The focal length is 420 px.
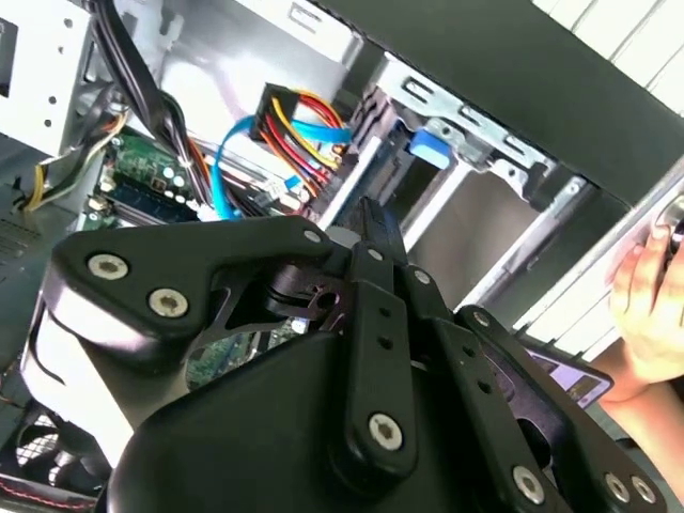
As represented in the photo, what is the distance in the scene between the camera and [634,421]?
1.681 feet

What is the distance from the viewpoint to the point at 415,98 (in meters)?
0.157

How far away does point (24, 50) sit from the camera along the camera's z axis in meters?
0.153

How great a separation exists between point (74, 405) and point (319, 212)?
0.498ft

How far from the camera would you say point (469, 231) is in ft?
0.905

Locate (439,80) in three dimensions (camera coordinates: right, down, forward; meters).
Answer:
(0.035, -0.062, 0.150)

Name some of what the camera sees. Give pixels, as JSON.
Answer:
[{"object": "blue flat cable", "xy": [320, 133]}]

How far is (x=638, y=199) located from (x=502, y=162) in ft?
0.184

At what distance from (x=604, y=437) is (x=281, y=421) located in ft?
0.241

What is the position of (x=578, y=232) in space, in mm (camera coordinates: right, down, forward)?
(102, -9, 180)

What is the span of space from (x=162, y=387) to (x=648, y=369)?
51.6 cm

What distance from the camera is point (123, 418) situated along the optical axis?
0.206 ft

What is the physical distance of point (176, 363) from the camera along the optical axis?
2.83 inches

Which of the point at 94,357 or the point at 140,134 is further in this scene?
the point at 140,134

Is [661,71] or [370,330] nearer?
[370,330]

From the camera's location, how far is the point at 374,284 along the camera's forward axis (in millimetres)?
111

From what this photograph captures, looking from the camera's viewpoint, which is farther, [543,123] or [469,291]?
[469,291]

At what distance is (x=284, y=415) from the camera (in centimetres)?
6.7
